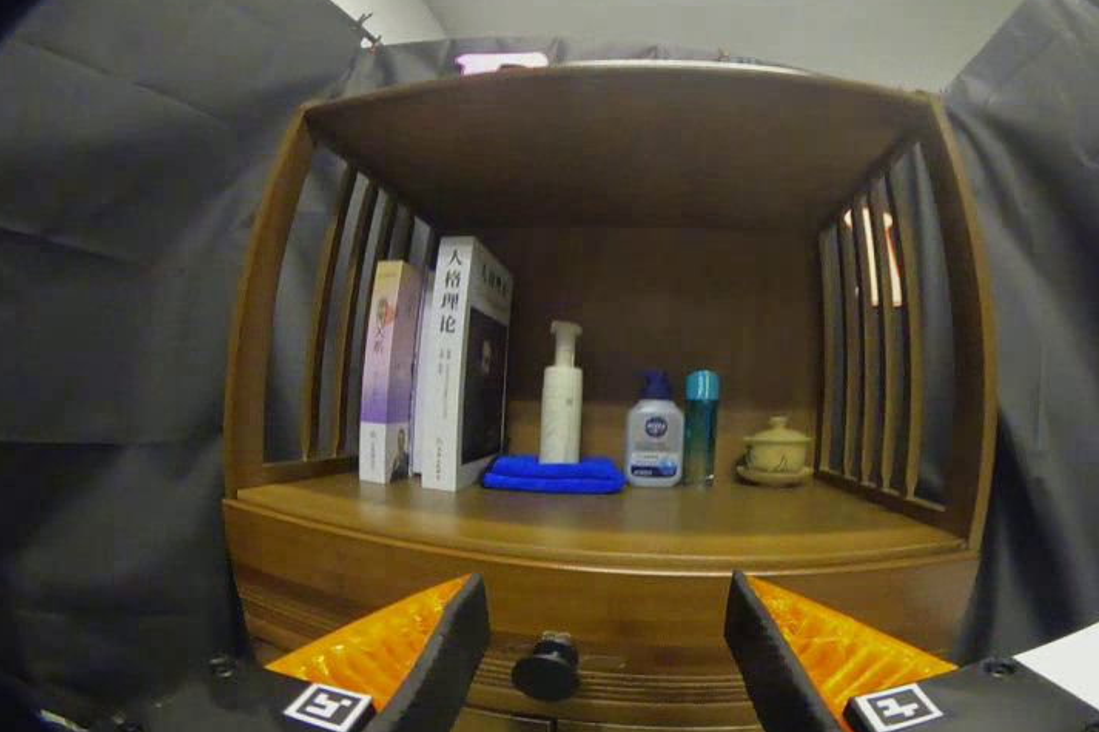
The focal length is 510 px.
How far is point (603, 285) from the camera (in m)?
0.73
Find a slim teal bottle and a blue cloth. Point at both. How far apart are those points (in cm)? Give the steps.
Slim teal bottle: at (700, 423), depth ≈ 61.6 cm
Blue cloth: at (589, 476), depth ≈ 53.7 cm
Offset in the image plane ≈ 14.5 cm
Depth offset = 61.6 - 53.7 = 7.9 cm
Distance = sqrt(offset in the image plane^2 + depth offset^2) = sqrt(14.5^2 + 7.9^2) = 16.5 cm
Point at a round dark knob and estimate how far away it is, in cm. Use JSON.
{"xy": [549, 669], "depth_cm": 24.4}
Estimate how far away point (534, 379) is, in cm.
72.3
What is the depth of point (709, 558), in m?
0.29
